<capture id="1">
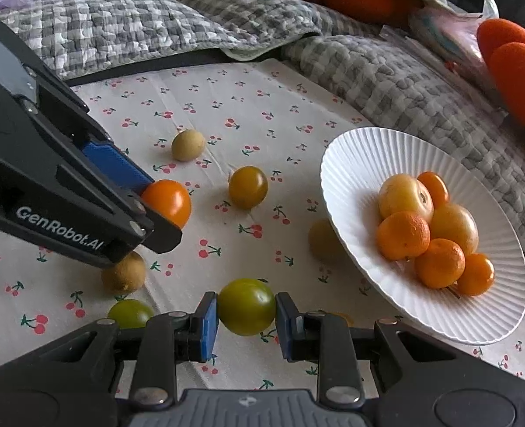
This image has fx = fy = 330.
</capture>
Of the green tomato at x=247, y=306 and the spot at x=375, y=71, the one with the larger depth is the spot at x=375, y=71.
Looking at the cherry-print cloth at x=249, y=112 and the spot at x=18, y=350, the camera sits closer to the spot at x=18, y=350.
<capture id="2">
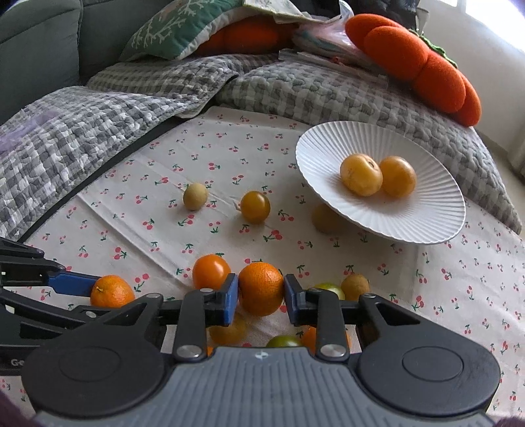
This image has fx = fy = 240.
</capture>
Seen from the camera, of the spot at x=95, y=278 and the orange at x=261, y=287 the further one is the spot at x=95, y=278.
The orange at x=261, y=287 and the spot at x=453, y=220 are 0.214 m apart.
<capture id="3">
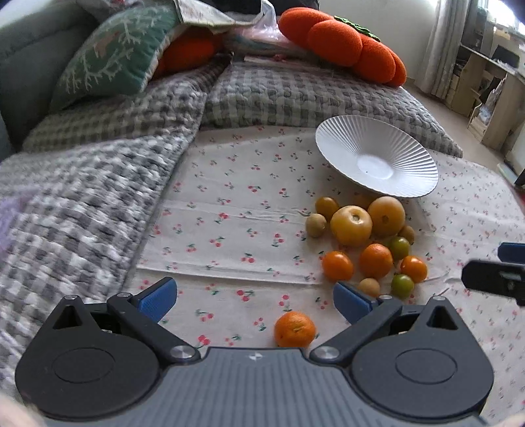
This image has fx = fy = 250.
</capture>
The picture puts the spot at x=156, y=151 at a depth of 0.324 m.
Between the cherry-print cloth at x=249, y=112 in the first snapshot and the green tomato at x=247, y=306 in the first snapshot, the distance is 0.242 m.
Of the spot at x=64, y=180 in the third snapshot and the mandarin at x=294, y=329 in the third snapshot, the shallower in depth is the mandarin at x=294, y=329 in the third snapshot.
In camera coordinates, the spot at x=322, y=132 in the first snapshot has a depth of 0.330 m.
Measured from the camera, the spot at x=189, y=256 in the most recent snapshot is 0.271 m away.
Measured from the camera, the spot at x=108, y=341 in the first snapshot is 0.074 m away.
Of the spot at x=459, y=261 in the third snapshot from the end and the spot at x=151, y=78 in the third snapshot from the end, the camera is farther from the spot at x=151, y=78 in the third snapshot from the end.
